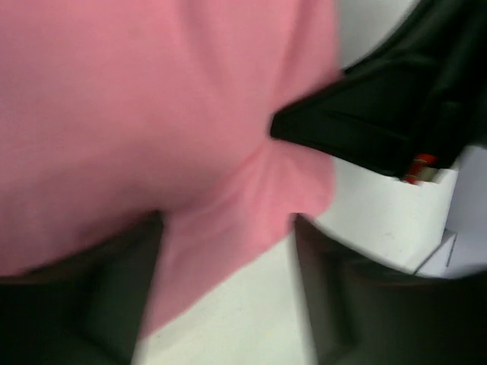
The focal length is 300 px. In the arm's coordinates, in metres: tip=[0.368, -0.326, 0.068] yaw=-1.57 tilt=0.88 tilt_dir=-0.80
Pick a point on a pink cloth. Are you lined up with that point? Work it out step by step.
Pink cloth: at (138, 104)
Spot straight below the gripper: (187, 198)
Error right in the image ≈ -0.026 m
Error up in the image ≈ 0.055 m
Image right, in the arm's axes = (cos(yaw), sin(yaw)) = (cos(-1.57), sin(-1.57)) = (0.001, -1.000)
Image up, in the arm's axes = (-sin(yaw), cos(yaw)) = (1.000, 0.001)
Move = error right · image right + error up · image up = -0.026 · (0.001, -1.000) + 0.055 · (1.000, 0.001) = (0.055, 0.026) m
New position = tip + move = (0.368, -0.326) + (0.055, 0.026) = (0.423, -0.300) m
Distance to move = √(0.055² + 0.026²) = 0.061 m
Lined up (within 0.02 m)? 0.061 ≥ 0.02, so no
